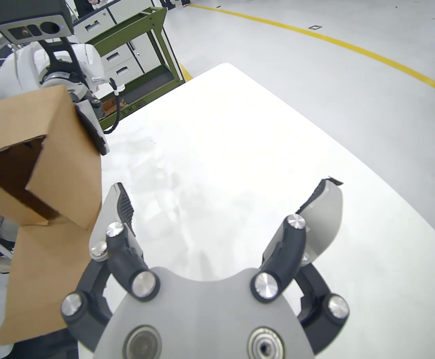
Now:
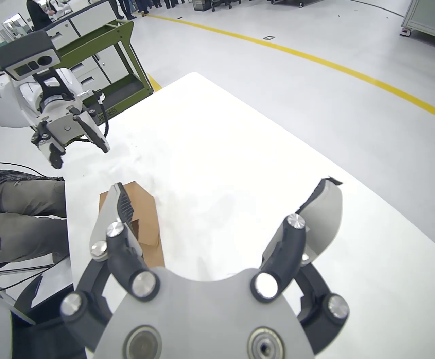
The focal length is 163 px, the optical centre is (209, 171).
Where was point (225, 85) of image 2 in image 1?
[260, 78]
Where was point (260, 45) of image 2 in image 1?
[305, 35]
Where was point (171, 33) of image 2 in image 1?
[209, 23]
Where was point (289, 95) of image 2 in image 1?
[334, 92]
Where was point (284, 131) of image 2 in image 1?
[333, 139]
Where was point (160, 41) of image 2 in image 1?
[197, 31]
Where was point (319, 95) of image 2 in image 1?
[370, 95]
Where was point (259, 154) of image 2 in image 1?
[297, 167]
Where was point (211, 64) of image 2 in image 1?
[247, 55]
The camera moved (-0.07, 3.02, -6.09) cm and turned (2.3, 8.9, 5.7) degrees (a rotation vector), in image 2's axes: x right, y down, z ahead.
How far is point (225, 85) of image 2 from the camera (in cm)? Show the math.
In image 1: (260, 78)
Lens distortion: small
Corrected for the turn = (260, 78) rotated by (-2.3, -8.9, -5.7) degrees = (224, 86)
Disparity in x = 224 - 225 = -1 px, too small to triangulate
Depth ≈ 160.8 cm
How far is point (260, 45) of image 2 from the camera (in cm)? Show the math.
In image 1: (305, 35)
Lens distortion: too large to triangulate
Depth ≈ 188.1 cm
